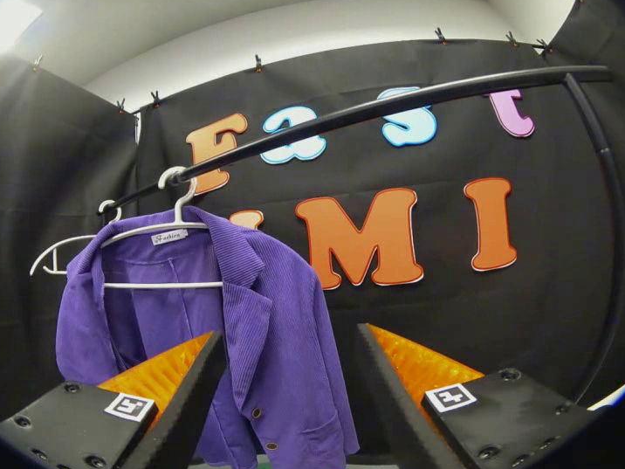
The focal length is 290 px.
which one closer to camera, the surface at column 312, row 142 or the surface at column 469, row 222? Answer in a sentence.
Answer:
Between the surface at column 469, row 222 and the surface at column 312, row 142, the nearer to the camera turns out to be the surface at column 469, row 222.
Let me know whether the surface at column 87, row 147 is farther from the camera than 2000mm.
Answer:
No.
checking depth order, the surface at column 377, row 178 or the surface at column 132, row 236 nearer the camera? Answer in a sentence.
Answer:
Of the surface at column 377, row 178 and the surface at column 132, row 236, the one in front from the camera's view is the surface at column 132, row 236.
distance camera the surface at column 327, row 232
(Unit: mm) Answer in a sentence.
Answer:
Looking through the camera, the surface at column 327, row 232 is about 873mm away.
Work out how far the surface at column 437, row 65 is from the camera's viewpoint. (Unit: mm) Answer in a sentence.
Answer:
Looking through the camera, the surface at column 437, row 65 is about 880mm away.
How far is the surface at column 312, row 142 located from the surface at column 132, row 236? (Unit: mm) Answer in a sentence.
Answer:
Taking depth into account, the surface at column 312, row 142 and the surface at column 132, row 236 are 739mm apart.
